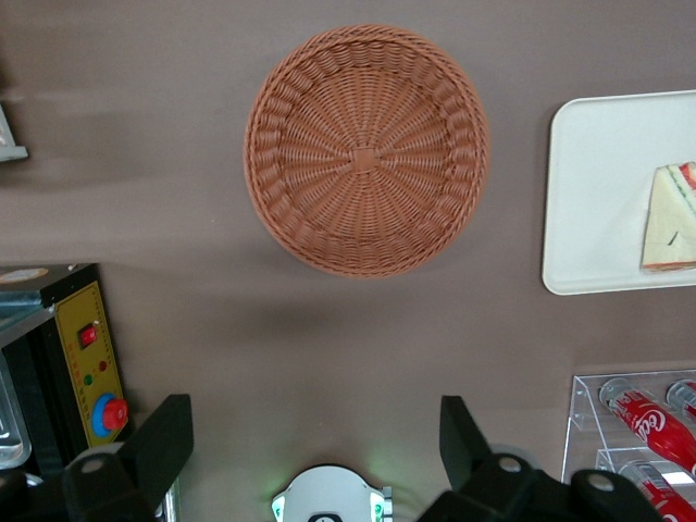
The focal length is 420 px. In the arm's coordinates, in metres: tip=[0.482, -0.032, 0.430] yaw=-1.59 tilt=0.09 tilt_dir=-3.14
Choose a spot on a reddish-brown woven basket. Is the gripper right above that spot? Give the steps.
Reddish-brown woven basket: pixel (367, 150)
Where the gripper would land: (339, 225)
Offset right in the image ≈ 0.037 m
Offset up in the image ≈ 0.097 m
Image right, in the arm's axes = (cos(yaw), sin(yaw)) = (cos(-1.59), sin(-1.59)) = (-0.019, -1.000)
Image up, in the arm's axes = (-sin(yaw), cos(yaw)) = (1.000, -0.019)
Move = offset right × image right + offset up × image up = 0.037 × (-0.019, -1.000) + 0.097 × (1.000, -0.019) = (0.096, -0.039) m
Target = tip + move = (0.482, -0.032) + (0.096, -0.039) = (0.578, -0.071) m
Distance to move = √(0.096² + (-0.039)²) = 0.104 m
Lined up (within 0.02 m)? 0.104 ≥ 0.02, so no
